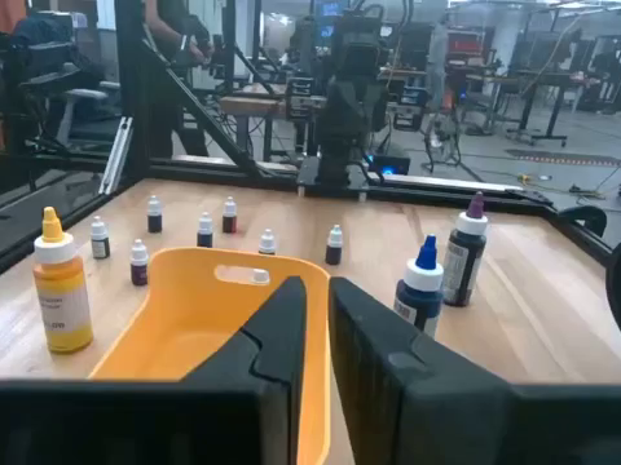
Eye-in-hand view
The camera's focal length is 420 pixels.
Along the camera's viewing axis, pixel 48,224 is 29 cm out.
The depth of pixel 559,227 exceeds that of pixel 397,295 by 37 cm.
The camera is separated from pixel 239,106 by 199 cm.
